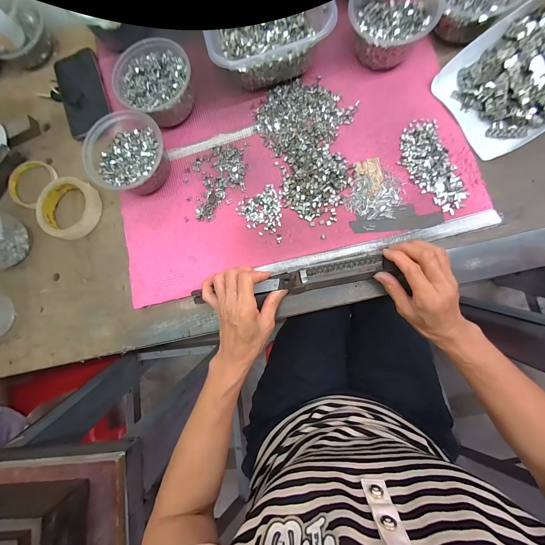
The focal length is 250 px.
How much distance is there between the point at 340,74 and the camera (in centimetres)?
39.5

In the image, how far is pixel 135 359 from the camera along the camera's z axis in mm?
917

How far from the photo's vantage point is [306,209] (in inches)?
14.49

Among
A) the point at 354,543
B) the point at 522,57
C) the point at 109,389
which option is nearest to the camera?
the point at 354,543

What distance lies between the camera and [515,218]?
0.35 m

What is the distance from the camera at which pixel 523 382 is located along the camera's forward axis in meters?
0.30

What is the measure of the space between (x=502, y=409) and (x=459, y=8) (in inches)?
20.80

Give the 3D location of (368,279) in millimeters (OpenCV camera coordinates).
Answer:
(133, 9, 353)

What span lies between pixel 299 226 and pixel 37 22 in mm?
594

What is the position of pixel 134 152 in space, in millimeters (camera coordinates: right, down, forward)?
(-210, -182, 386)

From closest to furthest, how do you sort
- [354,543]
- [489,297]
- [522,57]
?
[354,543]
[522,57]
[489,297]

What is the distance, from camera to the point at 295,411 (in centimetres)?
43.8

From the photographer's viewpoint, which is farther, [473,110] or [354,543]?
[473,110]

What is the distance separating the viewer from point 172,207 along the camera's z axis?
0.40 metres

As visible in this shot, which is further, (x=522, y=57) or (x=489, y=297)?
(x=489, y=297)

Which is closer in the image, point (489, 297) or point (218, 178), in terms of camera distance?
point (218, 178)

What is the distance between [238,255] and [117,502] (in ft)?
1.40

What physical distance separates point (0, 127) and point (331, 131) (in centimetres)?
56.5

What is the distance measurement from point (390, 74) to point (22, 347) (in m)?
0.71

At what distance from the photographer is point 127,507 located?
1.340 ft

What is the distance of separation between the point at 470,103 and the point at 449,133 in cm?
5.1

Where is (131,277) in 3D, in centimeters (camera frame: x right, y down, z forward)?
(-21.5, 0.8, 38.8)

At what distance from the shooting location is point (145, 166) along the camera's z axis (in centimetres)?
36.1
